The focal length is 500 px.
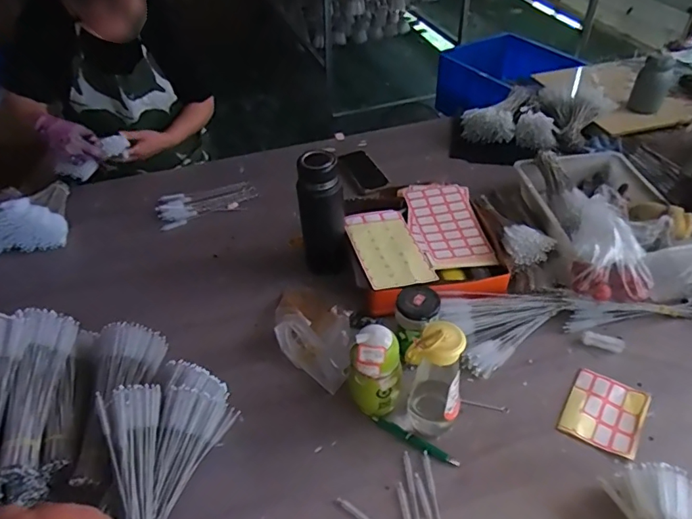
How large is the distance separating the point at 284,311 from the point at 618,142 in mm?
926

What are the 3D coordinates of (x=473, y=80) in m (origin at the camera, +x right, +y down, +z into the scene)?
(0.510, -0.717, 1.996)

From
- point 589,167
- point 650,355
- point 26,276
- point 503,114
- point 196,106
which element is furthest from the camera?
point 196,106

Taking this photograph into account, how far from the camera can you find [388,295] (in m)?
0.833

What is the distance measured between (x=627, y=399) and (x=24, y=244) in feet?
3.737

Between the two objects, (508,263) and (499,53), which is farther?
(499,53)

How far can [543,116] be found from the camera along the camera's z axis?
120.7cm

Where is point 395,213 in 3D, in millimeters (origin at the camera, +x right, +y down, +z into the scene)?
(98, -92, 987)

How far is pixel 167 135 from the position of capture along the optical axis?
4.378 ft

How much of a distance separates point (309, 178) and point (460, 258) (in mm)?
309

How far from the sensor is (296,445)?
718mm

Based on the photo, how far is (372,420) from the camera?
737 millimetres

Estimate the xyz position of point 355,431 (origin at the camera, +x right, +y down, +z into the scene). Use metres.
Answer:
(0.015, 0.252, 0.732)

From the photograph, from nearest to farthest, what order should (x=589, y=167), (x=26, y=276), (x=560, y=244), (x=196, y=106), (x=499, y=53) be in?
(x=560, y=244) → (x=26, y=276) → (x=589, y=167) → (x=196, y=106) → (x=499, y=53)

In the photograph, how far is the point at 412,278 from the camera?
861 millimetres

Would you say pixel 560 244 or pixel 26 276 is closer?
pixel 560 244

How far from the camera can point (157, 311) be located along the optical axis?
928mm

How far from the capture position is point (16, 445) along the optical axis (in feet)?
2.111

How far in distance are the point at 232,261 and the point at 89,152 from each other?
467mm

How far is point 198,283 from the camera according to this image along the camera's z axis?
962 mm

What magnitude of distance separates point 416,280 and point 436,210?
0.654ft

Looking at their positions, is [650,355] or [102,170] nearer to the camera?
[650,355]

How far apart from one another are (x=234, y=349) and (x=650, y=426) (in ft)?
2.092
